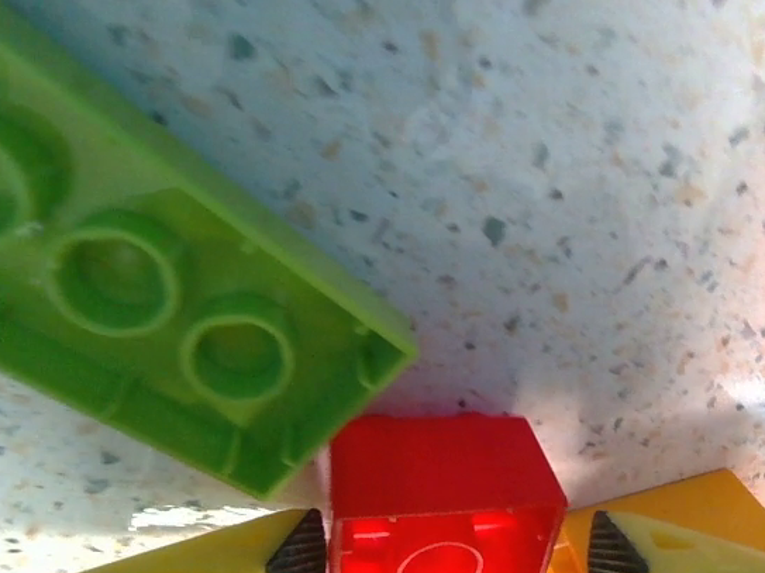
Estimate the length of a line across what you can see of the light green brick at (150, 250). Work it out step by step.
Physical size ≈ 3.2 cm
Endpoints: (42, 390), (214, 169)
Size in the image = sqrt((214 - 42)^2 + (390 - 169)^2) = 280 px
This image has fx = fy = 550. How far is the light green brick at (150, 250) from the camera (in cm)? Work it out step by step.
Depth = focal length * physical size / size in the image = 550 * 3.2 / 280 = 6.3 cm
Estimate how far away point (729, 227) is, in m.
0.086
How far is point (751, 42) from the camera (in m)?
0.072
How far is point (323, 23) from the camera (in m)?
0.062
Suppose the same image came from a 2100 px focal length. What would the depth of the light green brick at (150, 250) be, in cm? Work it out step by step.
Depth = focal length * physical size / size in the image = 2100 * 3.2 / 280 = 24.0 cm
